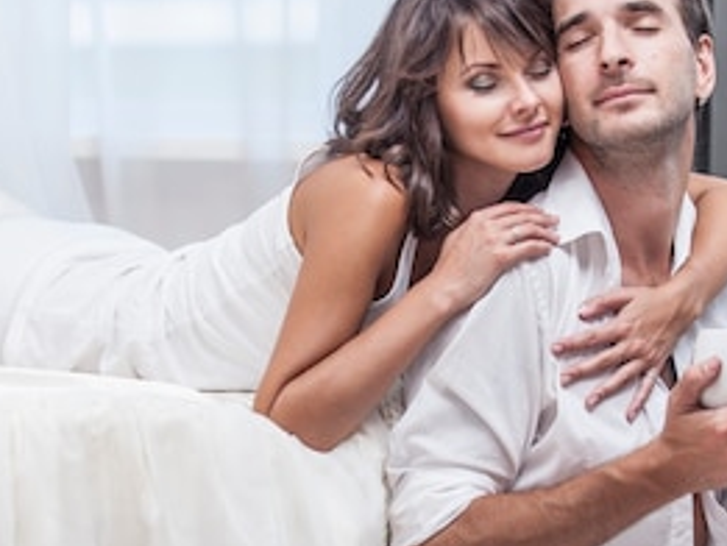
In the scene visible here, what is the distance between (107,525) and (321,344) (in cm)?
30

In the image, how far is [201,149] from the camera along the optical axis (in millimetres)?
3681

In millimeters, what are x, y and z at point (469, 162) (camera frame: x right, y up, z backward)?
(113, 117, -2307)

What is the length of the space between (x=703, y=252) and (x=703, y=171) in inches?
51.4

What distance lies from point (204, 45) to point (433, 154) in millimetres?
1547

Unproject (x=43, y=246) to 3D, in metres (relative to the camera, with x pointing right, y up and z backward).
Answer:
(-0.40, 0.03, -2.72)

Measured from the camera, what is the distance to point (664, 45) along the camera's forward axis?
7.26ft

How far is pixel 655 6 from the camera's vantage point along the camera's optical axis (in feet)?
7.33

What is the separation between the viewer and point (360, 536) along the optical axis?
211 centimetres

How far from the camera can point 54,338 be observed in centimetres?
257

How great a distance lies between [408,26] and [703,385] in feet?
1.97

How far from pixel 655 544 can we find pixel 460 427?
8.7 inches

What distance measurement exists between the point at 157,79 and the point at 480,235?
1.66 m

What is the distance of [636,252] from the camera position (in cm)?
227

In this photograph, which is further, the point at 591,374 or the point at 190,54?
the point at 190,54

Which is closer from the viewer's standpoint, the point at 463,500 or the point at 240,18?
the point at 463,500

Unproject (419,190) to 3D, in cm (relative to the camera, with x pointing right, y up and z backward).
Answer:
(6, 8, -222)

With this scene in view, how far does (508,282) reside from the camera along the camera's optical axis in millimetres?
2106

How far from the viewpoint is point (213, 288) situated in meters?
2.46

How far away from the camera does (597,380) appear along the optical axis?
2118mm
